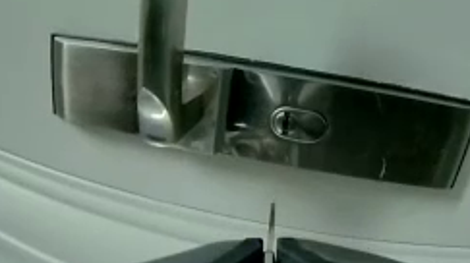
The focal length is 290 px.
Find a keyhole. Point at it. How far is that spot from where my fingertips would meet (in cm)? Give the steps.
Where the fingertips would meet: at (256, 239), depth: about 10.7 cm
Keyhole: at (298, 124), depth: about 18.8 cm
Forward = object depth - fingertip depth = 18.8 - 10.7 = 8.1 cm
Right of the fingertips: about 2.3 cm
Down from the fingertips: about -3.8 cm
Distance = sqrt(forward^2 + right^2 + down^2) = sqrt(8.1^2 + 2.3^2 + (-3.8)^2) = 9.2 cm
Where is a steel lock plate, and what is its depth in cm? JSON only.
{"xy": [401, 134], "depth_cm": 18.3}
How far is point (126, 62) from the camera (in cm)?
18.9
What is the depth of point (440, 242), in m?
0.215
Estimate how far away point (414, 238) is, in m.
0.216
